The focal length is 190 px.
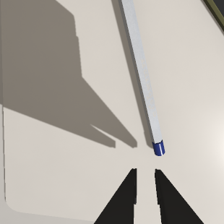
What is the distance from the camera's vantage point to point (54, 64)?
13.1cm

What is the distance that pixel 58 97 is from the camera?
5.53 inches

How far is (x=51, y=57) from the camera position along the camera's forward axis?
5.11 inches

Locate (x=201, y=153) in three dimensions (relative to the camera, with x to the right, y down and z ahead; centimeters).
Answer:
(7.4, 3.4, 14.7)

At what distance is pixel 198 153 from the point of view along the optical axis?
0.484 ft

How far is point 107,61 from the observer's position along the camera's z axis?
12.7 cm

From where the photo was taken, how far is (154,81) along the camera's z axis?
12.8 centimetres

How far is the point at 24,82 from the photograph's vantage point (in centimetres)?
13.9

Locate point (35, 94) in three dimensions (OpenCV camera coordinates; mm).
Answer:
(-52, -13, 141)

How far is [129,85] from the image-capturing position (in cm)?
13.1

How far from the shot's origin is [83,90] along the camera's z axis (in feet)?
0.448
